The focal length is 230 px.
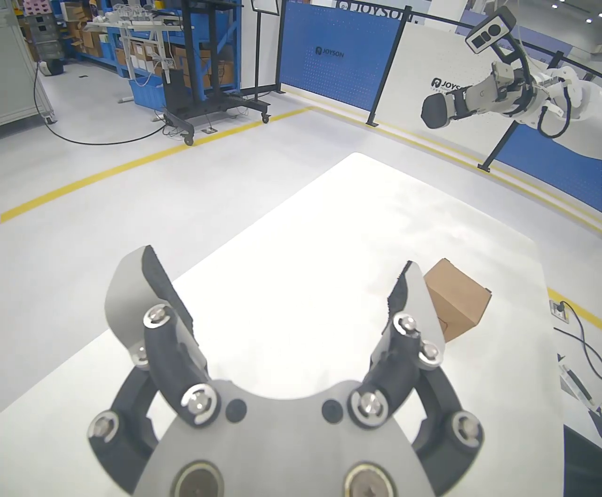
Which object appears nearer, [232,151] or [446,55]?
[232,151]

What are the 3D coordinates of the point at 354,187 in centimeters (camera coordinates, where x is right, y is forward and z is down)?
(18.0, 60.0, -17.5)

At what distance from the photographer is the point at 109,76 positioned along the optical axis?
3.033m

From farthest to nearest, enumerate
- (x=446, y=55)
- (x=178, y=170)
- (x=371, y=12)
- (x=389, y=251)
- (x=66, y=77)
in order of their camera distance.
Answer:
1. (x=66, y=77)
2. (x=371, y=12)
3. (x=446, y=55)
4. (x=178, y=170)
5. (x=389, y=251)

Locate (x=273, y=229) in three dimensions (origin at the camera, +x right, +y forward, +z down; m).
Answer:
(-0.027, 0.441, -0.044)

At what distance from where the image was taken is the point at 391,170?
70.1cm

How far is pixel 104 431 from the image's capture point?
0.060 meters

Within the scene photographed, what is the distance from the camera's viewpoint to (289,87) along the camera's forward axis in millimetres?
3259

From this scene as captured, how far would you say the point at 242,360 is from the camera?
279mm

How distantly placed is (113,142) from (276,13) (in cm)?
218.9

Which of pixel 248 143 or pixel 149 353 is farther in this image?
pixel 248 143

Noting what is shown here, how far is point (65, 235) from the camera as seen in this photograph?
1089 millimetres

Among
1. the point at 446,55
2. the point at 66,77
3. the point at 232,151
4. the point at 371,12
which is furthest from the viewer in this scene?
the point at 66,77

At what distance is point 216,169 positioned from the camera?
1.669 metres

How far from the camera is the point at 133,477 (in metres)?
0.053

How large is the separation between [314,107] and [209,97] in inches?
60.21

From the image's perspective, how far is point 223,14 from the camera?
2095mm

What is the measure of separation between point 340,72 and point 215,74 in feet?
5.187

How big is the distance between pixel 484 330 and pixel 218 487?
0.488 m

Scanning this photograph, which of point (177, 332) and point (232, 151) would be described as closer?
point (177, 332)

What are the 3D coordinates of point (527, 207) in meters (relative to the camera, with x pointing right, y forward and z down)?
(2.339, 2.032, -0.441)

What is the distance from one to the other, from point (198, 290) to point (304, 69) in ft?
12.115

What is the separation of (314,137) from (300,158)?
22.35 inches
